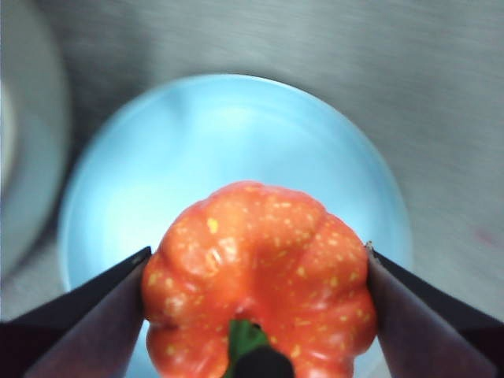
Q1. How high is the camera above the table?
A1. 236 mm

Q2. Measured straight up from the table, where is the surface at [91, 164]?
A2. 24 mm

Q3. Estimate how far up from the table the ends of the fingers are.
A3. 101 mm

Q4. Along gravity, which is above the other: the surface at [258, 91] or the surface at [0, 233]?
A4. the surface at [0, 233]

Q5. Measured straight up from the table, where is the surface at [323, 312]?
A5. 125 mm

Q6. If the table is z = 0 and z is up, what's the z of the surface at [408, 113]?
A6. 0 mm

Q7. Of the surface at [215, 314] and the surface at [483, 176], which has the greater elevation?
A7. the surface at [215, 314]

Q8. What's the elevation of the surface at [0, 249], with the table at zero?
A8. 55 mm

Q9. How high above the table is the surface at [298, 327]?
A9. 125 mm

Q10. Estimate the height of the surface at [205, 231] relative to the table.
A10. 123 mm

